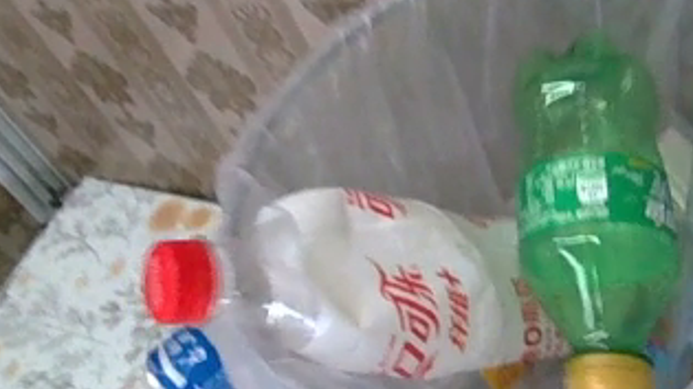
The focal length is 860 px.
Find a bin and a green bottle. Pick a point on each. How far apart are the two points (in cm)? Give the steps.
Bin: at (399, 104), depth ≈ 44.3 cm
Green bottle: at (599, 249), depth ≈ 32.7 cm
Difference in the image plane ≈ 8.1 cm
Depth difference = 44.3 - 32.7 = 11.6 cm
Distance = √(difference in the image plane² + depth difference²) = √(8.1² + 11.6²) = 14.1 cm
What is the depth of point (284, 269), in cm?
31.6
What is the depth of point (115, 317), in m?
0.77
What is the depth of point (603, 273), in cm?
32.4
